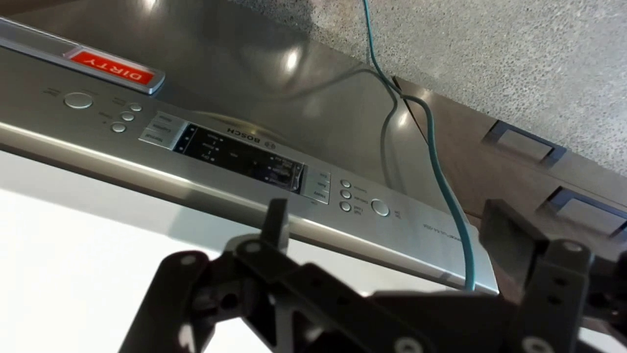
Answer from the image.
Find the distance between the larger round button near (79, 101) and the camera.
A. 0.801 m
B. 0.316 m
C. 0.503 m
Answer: B
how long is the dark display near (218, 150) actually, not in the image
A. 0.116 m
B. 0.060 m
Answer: A
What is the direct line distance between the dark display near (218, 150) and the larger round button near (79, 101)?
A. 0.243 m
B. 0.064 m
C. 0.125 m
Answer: C
